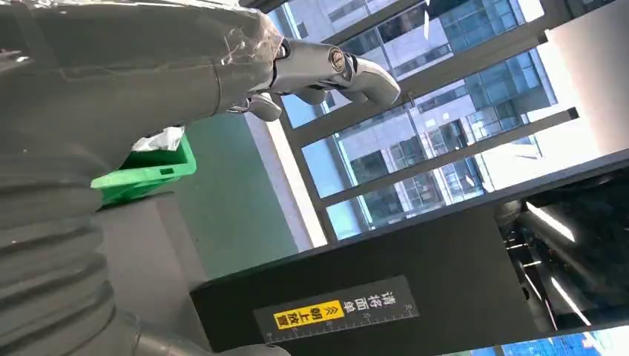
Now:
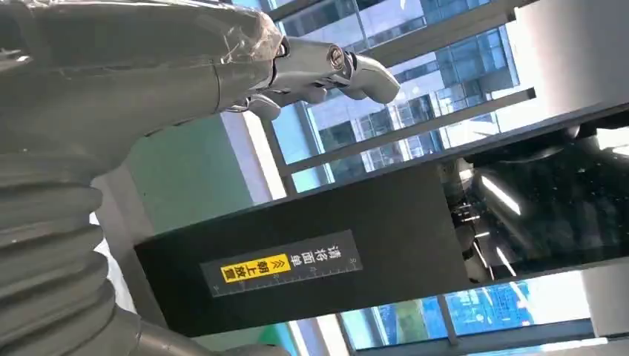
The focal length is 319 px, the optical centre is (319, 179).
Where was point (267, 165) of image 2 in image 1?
[302, 201]
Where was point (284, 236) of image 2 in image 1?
[335, 282]
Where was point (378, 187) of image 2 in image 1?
[431, 231]
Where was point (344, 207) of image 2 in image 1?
[397, 252]
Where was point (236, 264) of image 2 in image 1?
[289, 310]
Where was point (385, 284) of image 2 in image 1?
[444, 332]
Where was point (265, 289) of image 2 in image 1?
[318, 336]
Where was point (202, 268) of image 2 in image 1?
[256, 314]
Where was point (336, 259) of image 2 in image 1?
[390, 305]
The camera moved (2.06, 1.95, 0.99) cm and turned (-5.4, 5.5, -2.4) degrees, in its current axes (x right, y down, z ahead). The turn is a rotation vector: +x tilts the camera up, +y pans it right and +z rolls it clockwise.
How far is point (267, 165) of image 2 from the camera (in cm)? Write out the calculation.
Match in image 1: (302, 201)
Lens distortion: small
Without the rotation = (302, 201) rotated by (5.4, -5.5, 2.4) degrees = (271, 170)
Disparity in y = 170 - 165 = 5 px, too small to triangulate
Estimated depth ≈ 296.3 cm
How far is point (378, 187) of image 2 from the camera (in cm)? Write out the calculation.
Match in image 1: (431, 231)
Lens distortion: small
Without the rotation = (431, 231) rotated by (5.4, -5.5, 2.4) degrees = (395, 203)
Disparity in x = 395 - 378 = 17 px
Pixels from centre = 395 - 319 = 76 px
Depth = (focal length * move right - pixels from centre * move ahead) / disparity = (319 * 2.06 - 76 * 0.99) / 17 = (657.14 - 75.24) / 17 = 581.9 / 17 = 34.2 cm
